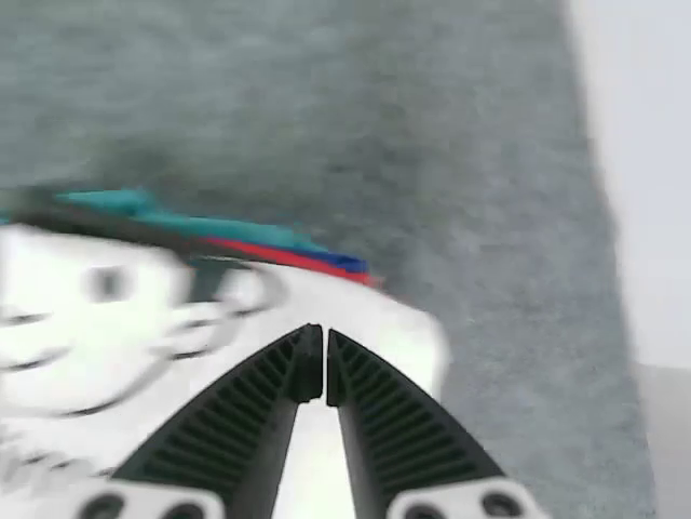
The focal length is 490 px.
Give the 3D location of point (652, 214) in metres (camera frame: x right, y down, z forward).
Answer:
(0.197, -0.030, 0.325)

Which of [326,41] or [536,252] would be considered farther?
[536,252]

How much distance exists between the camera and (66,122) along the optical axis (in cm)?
22.3

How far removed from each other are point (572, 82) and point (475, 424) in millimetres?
235

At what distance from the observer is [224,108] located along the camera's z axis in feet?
0.815

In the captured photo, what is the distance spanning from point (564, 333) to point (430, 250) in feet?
0.364

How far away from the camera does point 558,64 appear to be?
0.330 m

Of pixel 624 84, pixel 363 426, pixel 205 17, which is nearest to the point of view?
pixel 363 426

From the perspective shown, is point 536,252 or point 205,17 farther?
point 536,252

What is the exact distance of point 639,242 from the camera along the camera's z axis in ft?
1.089

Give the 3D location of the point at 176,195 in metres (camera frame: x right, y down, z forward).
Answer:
(-0.088, -0.032, 0.239)

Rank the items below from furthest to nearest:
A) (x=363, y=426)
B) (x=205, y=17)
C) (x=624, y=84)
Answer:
(x=624, y=84) > (x=205, y=17) > (x=363, y=426)

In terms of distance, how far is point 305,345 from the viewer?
123mm

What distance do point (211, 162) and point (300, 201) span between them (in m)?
0.049

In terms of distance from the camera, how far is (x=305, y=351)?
0.395 feet

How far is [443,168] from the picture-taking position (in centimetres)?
29.3

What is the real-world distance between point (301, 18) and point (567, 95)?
0.185m

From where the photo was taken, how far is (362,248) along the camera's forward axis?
0.272 m

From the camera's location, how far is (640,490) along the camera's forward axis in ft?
1.100

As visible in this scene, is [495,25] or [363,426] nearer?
[363,426]

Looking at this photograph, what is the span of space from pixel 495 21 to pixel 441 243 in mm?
150

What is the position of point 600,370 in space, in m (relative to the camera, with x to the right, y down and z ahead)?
(0.164, 0.074, 0.328)

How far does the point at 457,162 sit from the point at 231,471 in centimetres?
24.8
